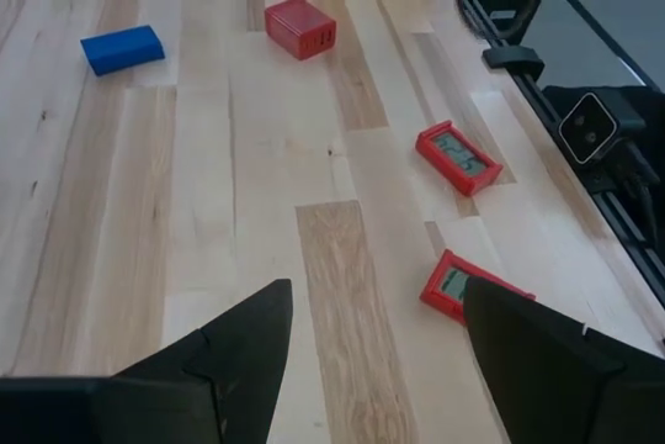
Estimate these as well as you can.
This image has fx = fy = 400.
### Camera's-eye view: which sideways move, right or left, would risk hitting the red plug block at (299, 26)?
left

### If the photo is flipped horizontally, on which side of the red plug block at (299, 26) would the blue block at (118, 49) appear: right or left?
right

